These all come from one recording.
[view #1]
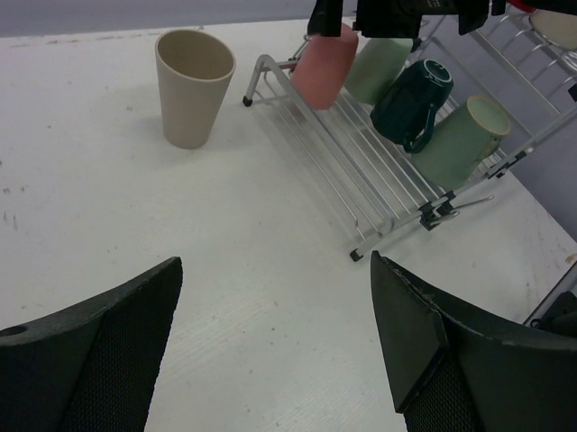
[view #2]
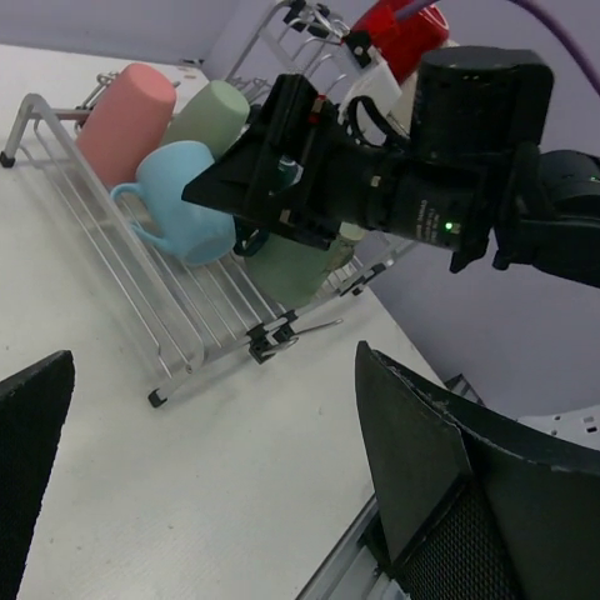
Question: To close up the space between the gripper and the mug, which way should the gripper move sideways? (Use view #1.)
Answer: Right.

